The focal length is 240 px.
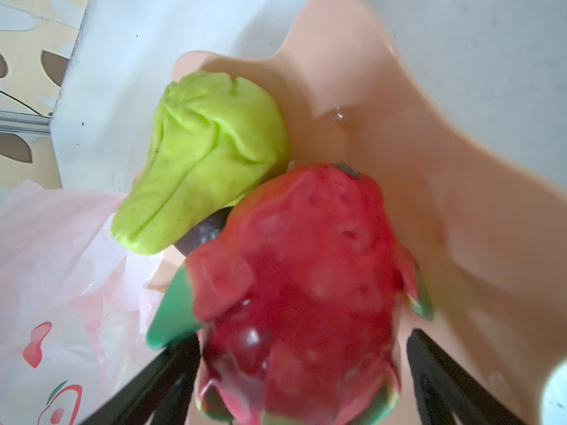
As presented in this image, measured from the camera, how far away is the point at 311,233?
0.280ft

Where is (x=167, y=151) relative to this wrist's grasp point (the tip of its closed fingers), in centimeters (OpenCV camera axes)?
(-5.5, -7.3, 0.9)

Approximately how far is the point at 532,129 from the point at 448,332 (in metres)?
0.09

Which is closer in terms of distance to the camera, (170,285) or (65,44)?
(170,285)

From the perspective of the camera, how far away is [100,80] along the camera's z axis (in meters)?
0.38

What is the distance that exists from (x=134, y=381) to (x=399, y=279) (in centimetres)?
9.1

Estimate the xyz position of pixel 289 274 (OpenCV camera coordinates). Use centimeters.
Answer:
(0.3, 2.0, 8.2)

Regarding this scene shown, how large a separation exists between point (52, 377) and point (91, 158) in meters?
0.31

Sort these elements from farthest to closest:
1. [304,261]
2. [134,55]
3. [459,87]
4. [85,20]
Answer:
[85,20], [134,55], [459,87], [304,261]

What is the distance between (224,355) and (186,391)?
0.092ft

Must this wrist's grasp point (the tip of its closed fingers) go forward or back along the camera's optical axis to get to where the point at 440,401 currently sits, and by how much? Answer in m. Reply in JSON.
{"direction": "back", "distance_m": 0.020}

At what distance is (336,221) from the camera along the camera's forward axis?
0.09m

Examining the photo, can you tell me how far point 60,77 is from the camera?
52.6 centimetres

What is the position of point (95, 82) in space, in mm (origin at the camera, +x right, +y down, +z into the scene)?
(-291, -191, 393)

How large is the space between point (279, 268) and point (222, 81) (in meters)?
0.08

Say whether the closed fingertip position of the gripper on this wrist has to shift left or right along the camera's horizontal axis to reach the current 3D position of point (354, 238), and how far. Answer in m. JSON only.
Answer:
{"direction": "right", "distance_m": 0.020}

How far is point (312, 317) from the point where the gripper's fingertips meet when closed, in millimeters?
25

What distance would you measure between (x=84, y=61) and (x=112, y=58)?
0.12 metres

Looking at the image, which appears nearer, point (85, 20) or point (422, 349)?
point (422, 349)

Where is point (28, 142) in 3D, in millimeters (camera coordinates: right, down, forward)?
(-610, -160, 623)

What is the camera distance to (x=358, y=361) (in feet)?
0.25

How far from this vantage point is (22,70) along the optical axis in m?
0.49

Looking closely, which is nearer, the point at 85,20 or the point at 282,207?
the point at 282,207

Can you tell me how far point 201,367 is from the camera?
0.285 ft

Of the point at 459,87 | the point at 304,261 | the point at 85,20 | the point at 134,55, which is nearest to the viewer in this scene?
the point at 304,261

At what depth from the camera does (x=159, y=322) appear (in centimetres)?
8.1

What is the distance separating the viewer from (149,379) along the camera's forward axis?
0.240 feet
